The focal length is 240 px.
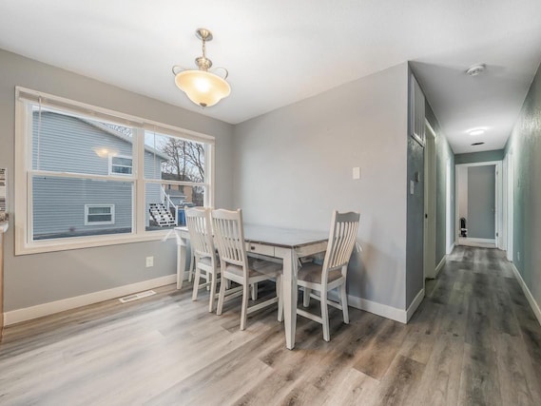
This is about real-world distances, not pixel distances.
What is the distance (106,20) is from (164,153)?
156cm

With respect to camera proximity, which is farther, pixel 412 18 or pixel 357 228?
pixel 357 228

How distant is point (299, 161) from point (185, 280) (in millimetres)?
2112

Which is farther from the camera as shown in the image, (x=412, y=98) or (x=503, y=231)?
(x=503, y=231)

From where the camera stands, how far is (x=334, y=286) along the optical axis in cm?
191

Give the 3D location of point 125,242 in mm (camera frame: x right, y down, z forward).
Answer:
(-1596, 441, 2767)

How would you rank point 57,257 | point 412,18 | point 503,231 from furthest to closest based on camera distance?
point 503,231
point 57,257
point 412,18

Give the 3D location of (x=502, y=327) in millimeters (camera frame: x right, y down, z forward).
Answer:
(1978, 1060, 1977)

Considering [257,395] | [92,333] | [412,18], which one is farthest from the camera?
[92,333]

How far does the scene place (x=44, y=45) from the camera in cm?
206

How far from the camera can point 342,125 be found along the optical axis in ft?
8.31

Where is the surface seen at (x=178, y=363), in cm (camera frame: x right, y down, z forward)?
(-59, 104, 161)

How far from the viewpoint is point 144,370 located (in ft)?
5.10

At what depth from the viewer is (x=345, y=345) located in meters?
1.77

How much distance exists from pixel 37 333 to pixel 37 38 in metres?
2.30

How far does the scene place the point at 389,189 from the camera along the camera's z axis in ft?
7.18

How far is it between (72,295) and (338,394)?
253 centimetres

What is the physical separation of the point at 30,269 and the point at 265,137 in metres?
2.79

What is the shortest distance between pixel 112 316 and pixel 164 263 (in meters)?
0.86

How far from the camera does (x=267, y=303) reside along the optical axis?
2189mm

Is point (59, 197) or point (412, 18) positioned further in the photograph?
point (59, 197)

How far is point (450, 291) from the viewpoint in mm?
2830

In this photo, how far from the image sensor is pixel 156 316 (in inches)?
89.5
